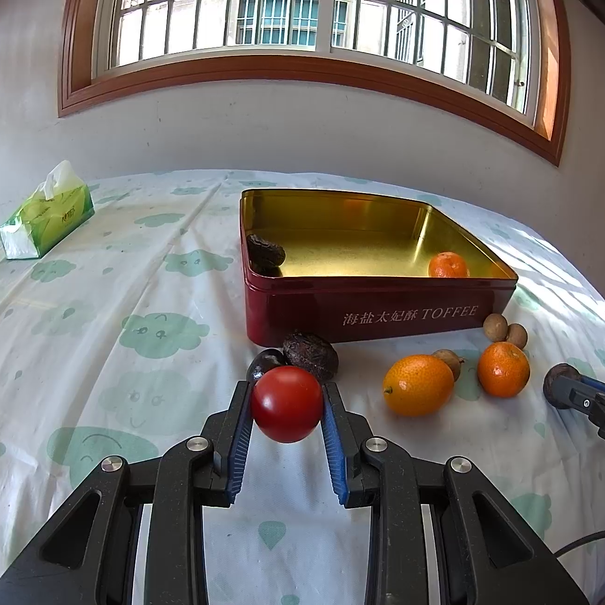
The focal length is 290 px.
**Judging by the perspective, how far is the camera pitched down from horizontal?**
38°.

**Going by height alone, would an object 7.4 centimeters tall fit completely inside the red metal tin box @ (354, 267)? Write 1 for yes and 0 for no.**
0

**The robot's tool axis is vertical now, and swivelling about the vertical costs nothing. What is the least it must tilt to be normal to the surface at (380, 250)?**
1°.

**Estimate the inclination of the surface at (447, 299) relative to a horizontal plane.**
88°.

